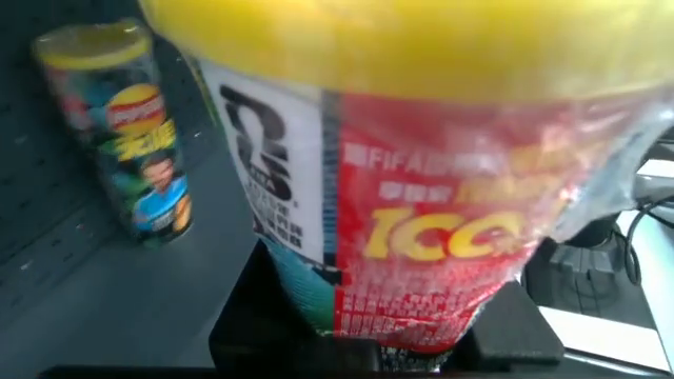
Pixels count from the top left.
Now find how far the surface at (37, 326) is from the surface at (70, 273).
Best guess: 5.1 cm.
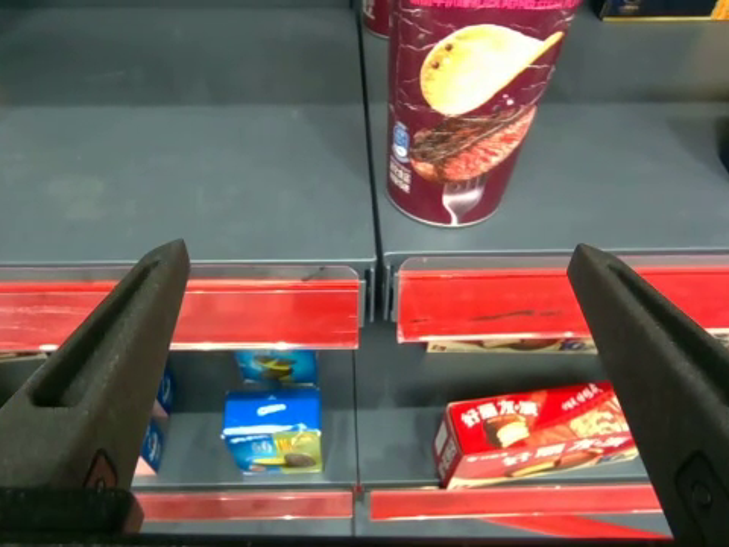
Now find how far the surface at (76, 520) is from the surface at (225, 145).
Best guess: 26.8 cm.
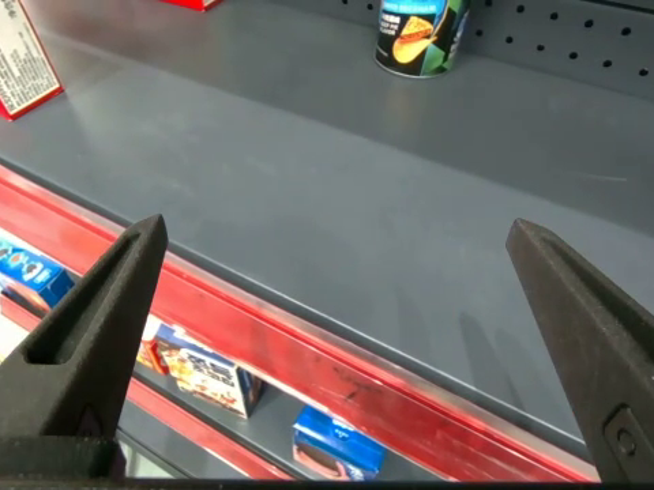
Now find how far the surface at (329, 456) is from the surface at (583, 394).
Best guess: 38.6 cm.
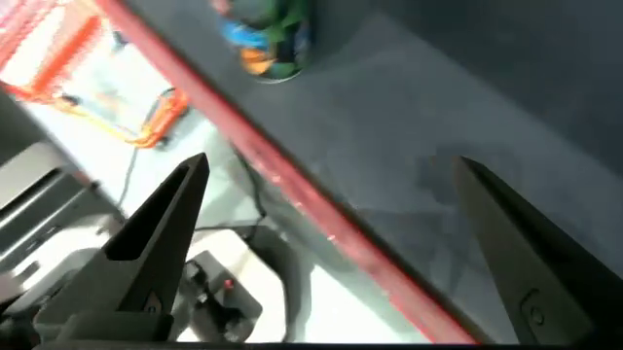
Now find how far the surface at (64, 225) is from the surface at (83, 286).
Best guess: 42.3 cm.
